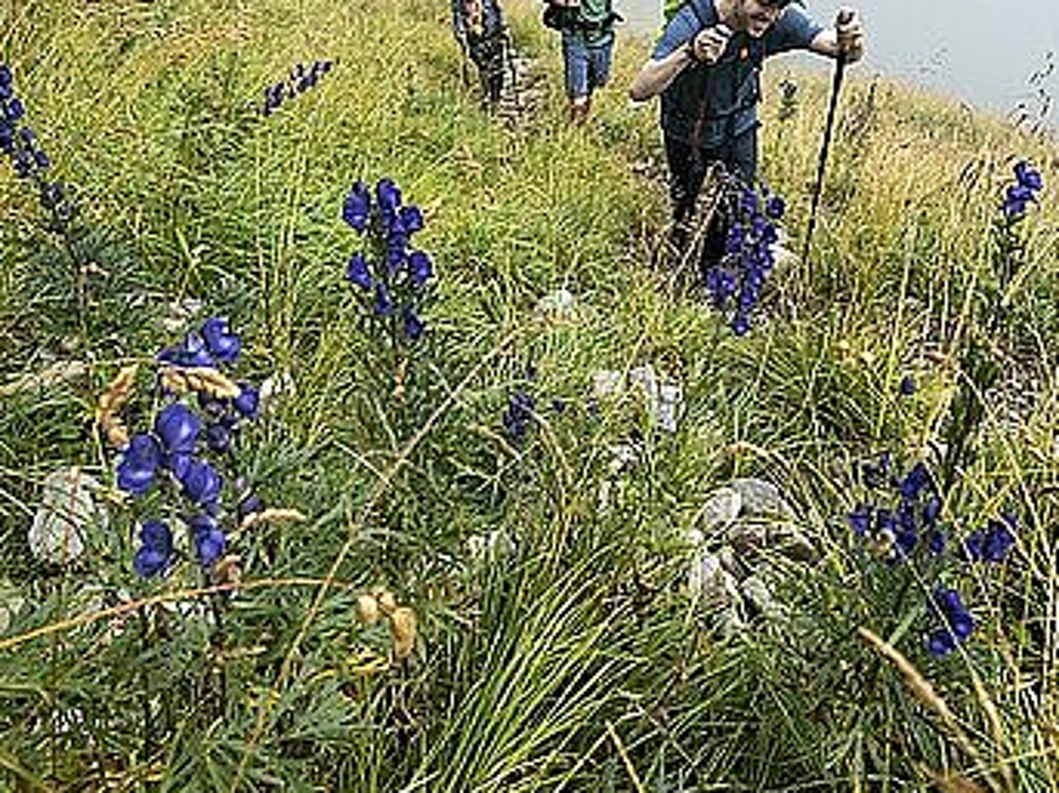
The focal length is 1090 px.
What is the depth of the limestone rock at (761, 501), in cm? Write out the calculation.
Edges: (740, 510), (791, 510)
Real size ~ 15.1 cm
Apparent size = 791 - 740 = 51 px
Distance = focal length * real size / apparent size = 1090 * 15.1 / 51 = 322.7 cm
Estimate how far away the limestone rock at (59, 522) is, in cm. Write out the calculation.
Edges: (82, 470), (50, 566)
Real size ~ 22.4 cm
Apparent size = sqrt((82 - 50)**2 + (566 - 470)**2) = 101 px
Distance = focal length * real size / apparent size = 1090 * 22.4 / 101 = 241.7 cm
